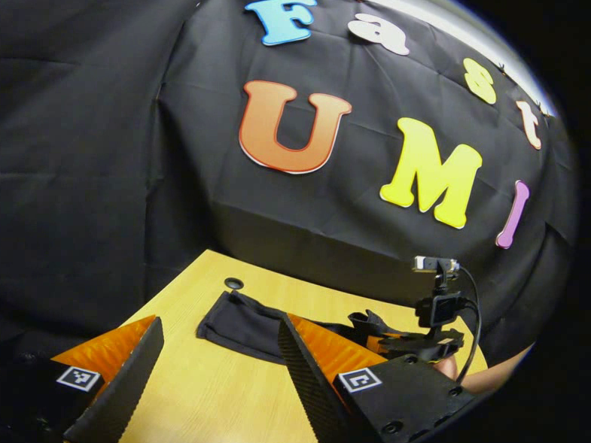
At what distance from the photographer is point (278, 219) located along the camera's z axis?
2.269 ft

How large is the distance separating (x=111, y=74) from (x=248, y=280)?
813 mm

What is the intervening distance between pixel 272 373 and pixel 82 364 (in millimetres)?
382

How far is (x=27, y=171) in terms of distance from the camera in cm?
32.2

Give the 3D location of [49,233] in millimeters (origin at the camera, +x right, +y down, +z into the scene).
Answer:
(-685, 39, 414)

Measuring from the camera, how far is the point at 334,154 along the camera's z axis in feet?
2.134

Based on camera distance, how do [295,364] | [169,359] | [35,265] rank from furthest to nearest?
[35,265] > [169,359] > [295,364]

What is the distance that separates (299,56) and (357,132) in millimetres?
324

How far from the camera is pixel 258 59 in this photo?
591mm

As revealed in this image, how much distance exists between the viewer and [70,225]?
1.529 feet

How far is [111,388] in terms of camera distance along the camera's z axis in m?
0.047

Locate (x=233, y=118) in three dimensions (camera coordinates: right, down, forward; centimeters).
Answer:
(-16.3, -34.6, 63.2)

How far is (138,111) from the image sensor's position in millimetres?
530

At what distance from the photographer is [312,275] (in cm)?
75.4

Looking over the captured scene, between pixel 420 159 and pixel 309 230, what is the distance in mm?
426

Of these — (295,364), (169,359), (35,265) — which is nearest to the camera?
(295,364)

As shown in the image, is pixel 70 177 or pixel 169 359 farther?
pixel 70 177

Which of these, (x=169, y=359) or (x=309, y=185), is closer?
(x=169, y=359)

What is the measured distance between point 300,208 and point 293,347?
58.4 centimetres

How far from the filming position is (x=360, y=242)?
713 millimetres

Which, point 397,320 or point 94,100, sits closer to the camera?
point 94,100

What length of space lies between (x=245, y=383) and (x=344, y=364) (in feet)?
1.074

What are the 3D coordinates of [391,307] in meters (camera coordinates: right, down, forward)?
(0.352, 0.325, 0.750)
